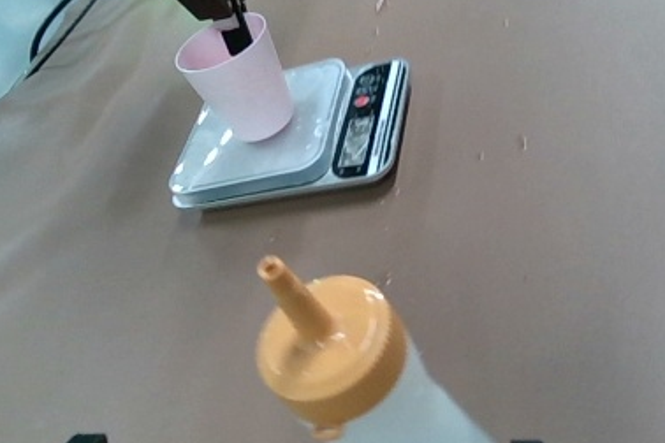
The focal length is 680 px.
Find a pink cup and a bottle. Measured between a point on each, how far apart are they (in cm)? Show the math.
Pink cup: pixel (243, 87), depth ~ 52.1 cm
Bottle: pixel (338, 355), depth ~ 23.5 cm
Gap across the image ~ 16.5 cm
Depth gap = 52.1 - 23.5 = 28.6 cm
Straight-line distance = sqrt(gap across the image**2 + depth gap**2) = sqrt(16.5**2 + 28.6**2) = 33.0 cm
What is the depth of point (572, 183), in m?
0.461
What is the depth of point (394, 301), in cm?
45.2
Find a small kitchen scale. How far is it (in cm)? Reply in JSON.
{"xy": [342, 139], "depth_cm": 55.4}
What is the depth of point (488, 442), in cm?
33.3
